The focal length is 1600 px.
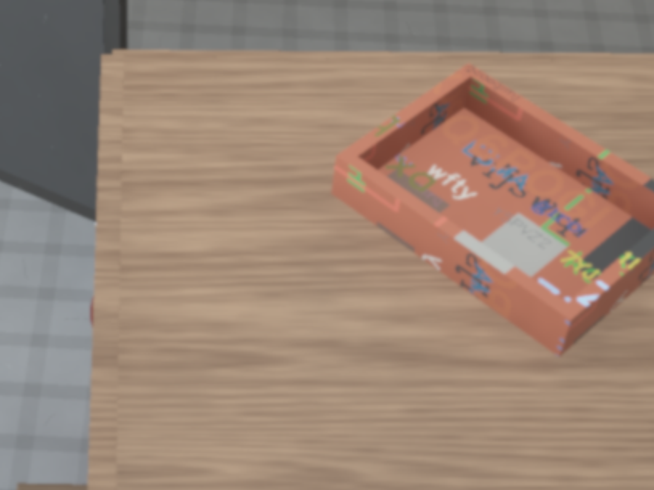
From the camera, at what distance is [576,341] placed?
52.4 centimetres

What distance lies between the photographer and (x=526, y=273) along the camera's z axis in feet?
1.767

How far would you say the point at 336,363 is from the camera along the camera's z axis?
509 millimetres

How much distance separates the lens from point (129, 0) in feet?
4.033

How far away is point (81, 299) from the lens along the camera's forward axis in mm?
1022

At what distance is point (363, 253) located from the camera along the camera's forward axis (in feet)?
1.780

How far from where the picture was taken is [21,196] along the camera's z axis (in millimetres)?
1079

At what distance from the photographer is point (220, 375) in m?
0.502
